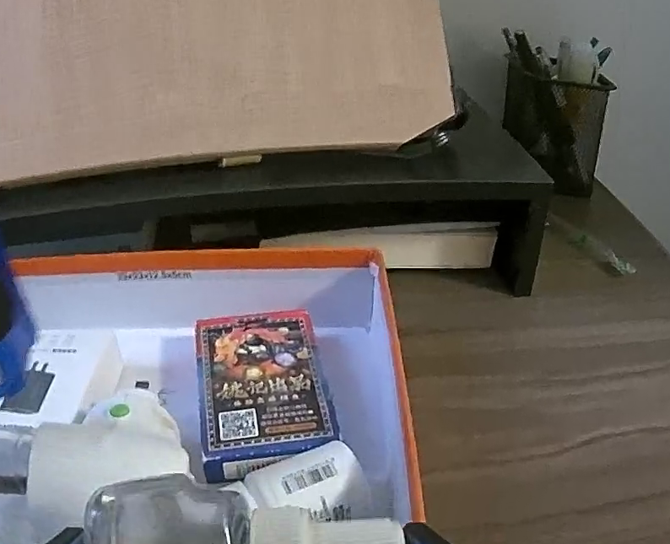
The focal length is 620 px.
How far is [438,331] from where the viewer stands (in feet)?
1.123

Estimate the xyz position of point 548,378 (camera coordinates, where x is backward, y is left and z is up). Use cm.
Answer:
(-31.4, -11.3, -5.1)

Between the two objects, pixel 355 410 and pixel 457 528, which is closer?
pixel 457 528

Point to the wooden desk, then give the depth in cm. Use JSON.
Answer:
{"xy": [616, 434], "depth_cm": 28.2}

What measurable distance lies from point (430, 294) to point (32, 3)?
11.73 inches

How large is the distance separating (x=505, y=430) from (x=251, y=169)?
183 millimetres

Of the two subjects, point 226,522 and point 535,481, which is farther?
point 535,481

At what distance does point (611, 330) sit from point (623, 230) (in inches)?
5.34

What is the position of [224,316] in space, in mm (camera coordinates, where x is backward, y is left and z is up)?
(-311, 55, -22)

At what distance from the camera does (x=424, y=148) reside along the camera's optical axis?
0.347 metres

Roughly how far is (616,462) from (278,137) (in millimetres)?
235

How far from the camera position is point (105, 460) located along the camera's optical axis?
19.8 centimetres

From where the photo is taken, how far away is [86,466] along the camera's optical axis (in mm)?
194

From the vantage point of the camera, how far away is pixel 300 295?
0.325 meters

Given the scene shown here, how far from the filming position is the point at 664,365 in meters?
0.325

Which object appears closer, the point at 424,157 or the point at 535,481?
the point at 535,481

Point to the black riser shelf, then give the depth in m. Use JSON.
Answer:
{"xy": [490, 190], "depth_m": 0.331}

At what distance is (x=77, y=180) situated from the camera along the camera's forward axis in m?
0.328

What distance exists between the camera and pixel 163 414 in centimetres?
23.7
